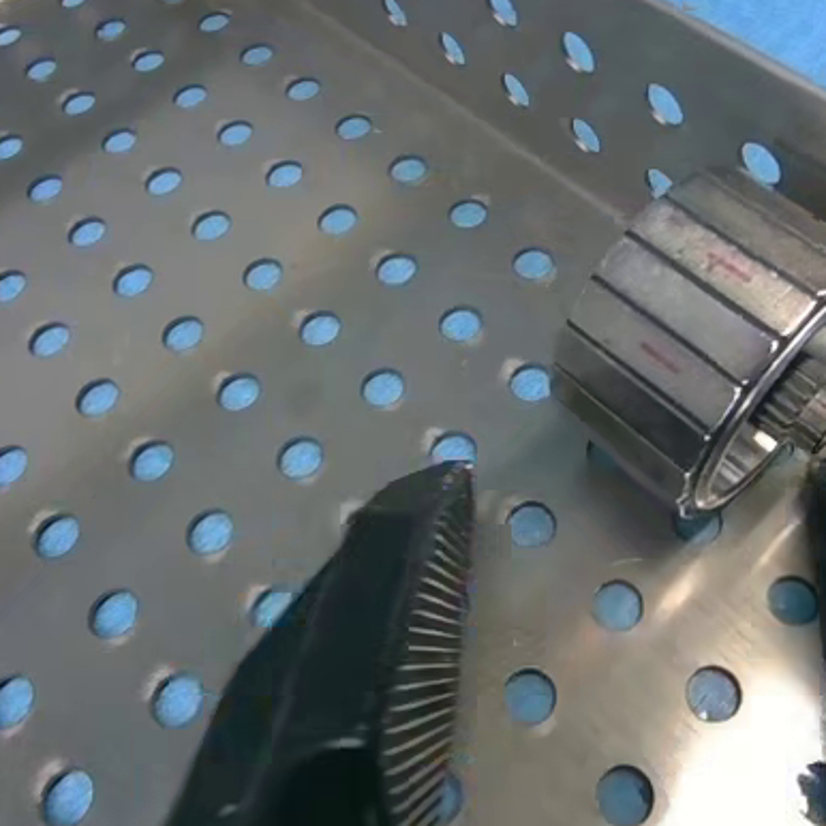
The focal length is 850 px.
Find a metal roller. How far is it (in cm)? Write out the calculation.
Position in the image: (713, 328)
Endpoints: (623, 466), (816, 220)
Span in the image = √((816 - 623)² + (466 - 220)²) = 313 px
Actual span ≈ 3.4 cm
Distance = focal length × actual span / span in the image = 850 × 3.4 / 313 = 9.2 cm
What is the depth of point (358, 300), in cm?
12.4
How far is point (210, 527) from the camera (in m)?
0.109
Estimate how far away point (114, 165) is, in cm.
14.1
